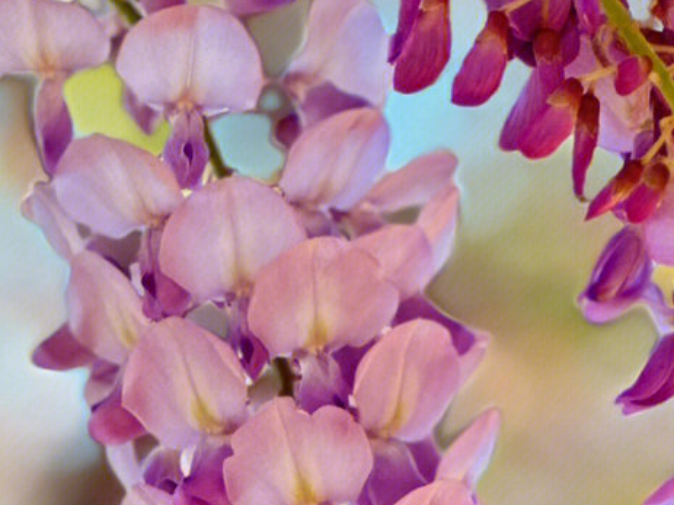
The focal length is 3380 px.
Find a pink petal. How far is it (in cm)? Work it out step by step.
Pixel: (320, 300)
Opposite edges: (246, 312), (393, 287)
Size in pixels = sqrt((393 - 246)^2 + (312 - 287)^2) = 149 px
Physical size: about 1.9 cm
Depth = focal length * physical size / size in pixels = 3380 * 1.9 / 149 = 43.1 cm
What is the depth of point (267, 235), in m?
0.445
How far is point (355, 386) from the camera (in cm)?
44.4
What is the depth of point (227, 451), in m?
0.441
